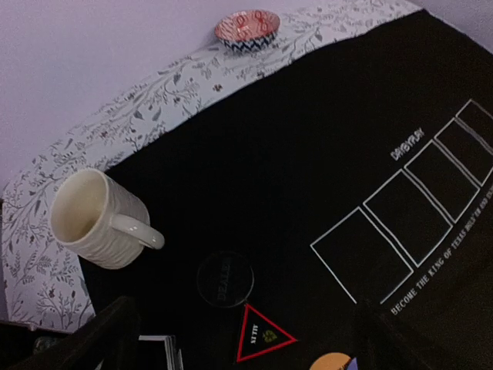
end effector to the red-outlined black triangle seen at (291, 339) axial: 68 mm
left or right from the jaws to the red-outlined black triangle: right
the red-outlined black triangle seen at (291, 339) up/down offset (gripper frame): down 139 mm
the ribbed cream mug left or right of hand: left
